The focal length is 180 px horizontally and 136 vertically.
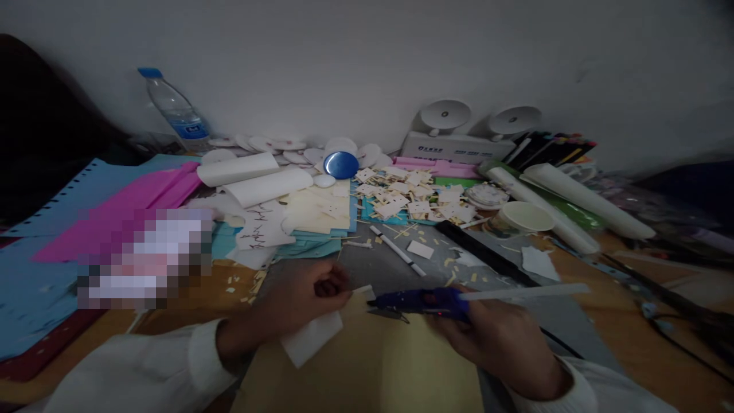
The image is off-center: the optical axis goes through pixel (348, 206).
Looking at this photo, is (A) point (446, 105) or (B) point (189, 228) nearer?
(B) point (189, 228)

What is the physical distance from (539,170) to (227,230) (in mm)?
584

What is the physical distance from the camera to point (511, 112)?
1.145 ft

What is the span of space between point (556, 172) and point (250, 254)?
22.15 inches

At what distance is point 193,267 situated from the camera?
0.28m

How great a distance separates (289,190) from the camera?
379 millimetres

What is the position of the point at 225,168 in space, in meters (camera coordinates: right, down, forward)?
(-0.251, -0.102, 0.371)

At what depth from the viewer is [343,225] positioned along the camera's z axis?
12.87 inches

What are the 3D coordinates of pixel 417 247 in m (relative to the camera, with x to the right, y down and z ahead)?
(0.118, 0.094, 0.309)

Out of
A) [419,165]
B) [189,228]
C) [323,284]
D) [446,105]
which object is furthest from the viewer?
[419,165]

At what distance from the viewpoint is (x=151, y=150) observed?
482 mm

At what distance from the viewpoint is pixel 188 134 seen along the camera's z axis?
423mm

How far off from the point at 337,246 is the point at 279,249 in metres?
0.09

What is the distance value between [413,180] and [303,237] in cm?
25.9

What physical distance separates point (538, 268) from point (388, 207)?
10.76 inches

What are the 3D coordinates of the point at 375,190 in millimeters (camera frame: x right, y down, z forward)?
(59, -43, 387)

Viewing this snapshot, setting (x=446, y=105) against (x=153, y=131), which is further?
(x=153, y=131)

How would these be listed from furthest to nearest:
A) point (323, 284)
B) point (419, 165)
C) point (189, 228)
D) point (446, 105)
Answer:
point (419, 165)
point (446, 105)
point (189, 228)
point (323, 284)

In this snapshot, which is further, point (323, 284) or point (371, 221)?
point (371, 221)

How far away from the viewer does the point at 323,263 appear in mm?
235

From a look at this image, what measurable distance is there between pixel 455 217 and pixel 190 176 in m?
0.56

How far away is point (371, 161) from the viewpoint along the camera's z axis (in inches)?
16.80

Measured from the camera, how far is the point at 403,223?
349 mm
